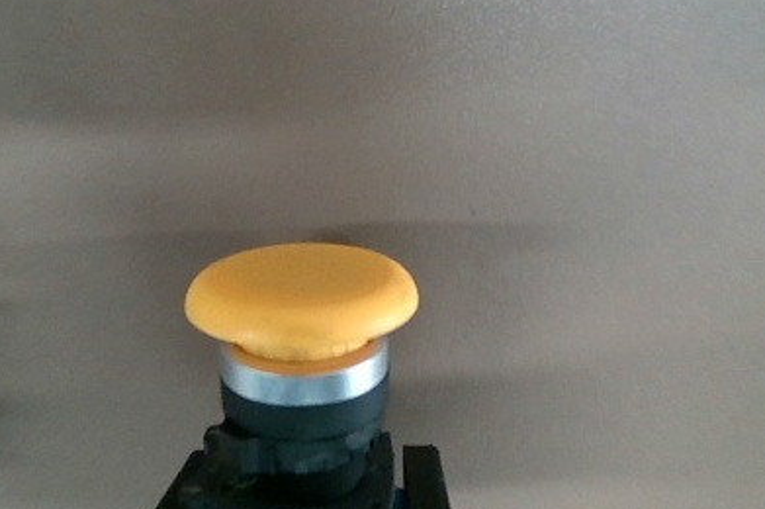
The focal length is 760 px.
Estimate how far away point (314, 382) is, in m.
0.122
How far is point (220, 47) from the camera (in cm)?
14.8
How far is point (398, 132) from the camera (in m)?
0.155
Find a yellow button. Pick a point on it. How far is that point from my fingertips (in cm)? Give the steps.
Where the fingertips would meet: pixel (311, 486), depth: about 16.4 cm
Yellow button: pixel (288, 300), depth: about 12.6 cm
Forward = object depth - fingertip depth = 12.6 - 16.4 = -3.8 cm
Right of the fingertips: about -0.1 cm
Down from the fingertips: about -4.5 cm
Straight-line distance = sqrt(forward^2 + right^2 + down^2) = sqrt((-3.8)^2 + (-0.1)^2 + (-4.5)^2) = 5.9 cm
